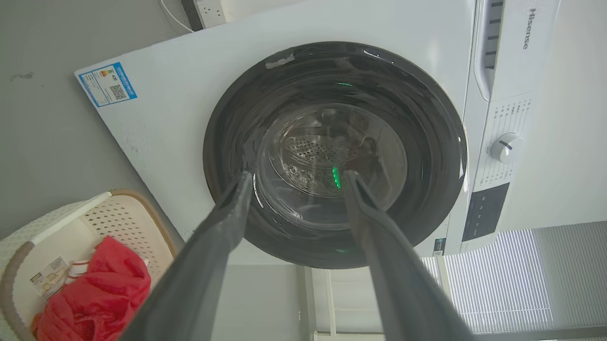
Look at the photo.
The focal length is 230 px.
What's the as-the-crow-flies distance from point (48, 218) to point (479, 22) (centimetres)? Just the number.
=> 74.6
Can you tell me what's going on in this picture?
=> A gripper is in front of a white Hisense washing machine with a dark round door, next to a light-coloured basket holding red fabric, and the view is turned sideways.
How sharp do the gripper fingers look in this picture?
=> Blurry and out of focus
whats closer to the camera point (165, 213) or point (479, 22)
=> point (479, 22)
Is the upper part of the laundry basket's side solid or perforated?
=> Perforated
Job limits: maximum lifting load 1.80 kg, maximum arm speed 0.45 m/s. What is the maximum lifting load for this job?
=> The maximum lifting load is 1.80 kg.
